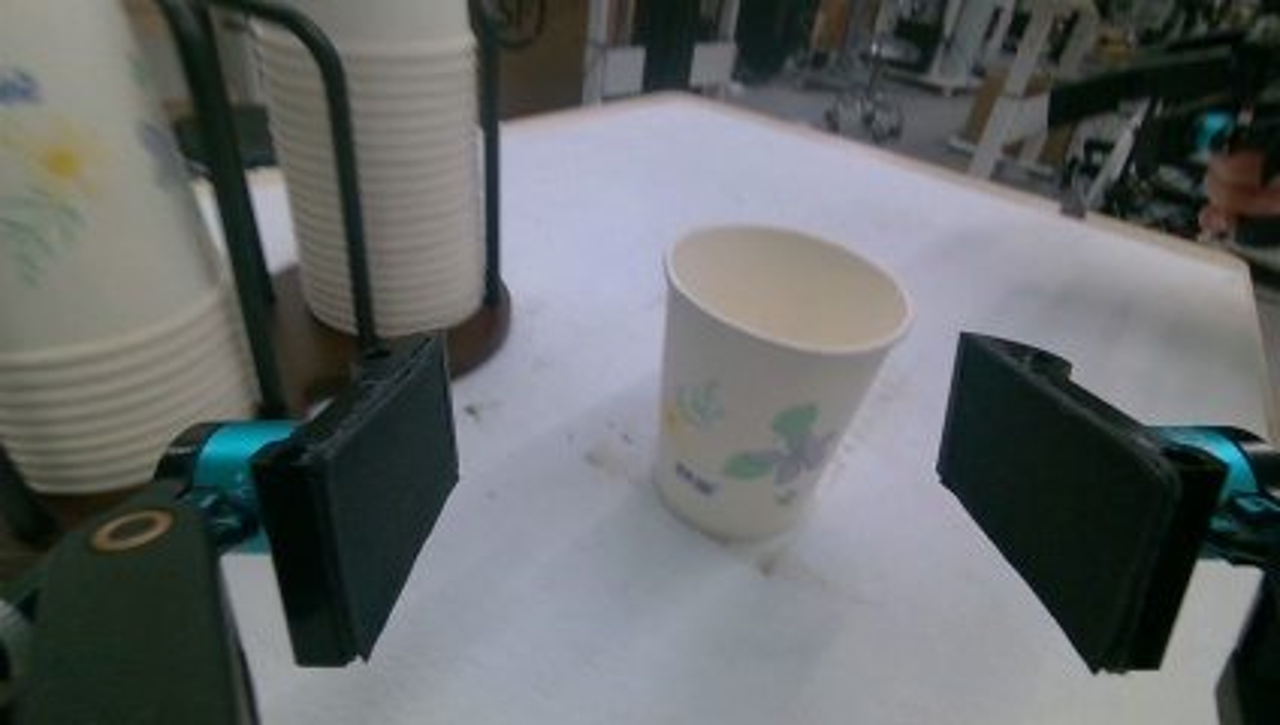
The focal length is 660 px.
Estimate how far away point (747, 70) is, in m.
3.867
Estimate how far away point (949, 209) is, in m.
0.506
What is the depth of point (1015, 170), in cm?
291.0
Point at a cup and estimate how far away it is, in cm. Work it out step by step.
Pixel: (789, 312)
Opposite edges: (776, 535), (790, 231)
Span in pixels = √((790 - 776)² + (535 - 231)²) = 304 px
True span ≈ 9.8 cm
Distance = focal length × true span / span in pixels = 660 × 9.8 / 304 = 21.3 cm
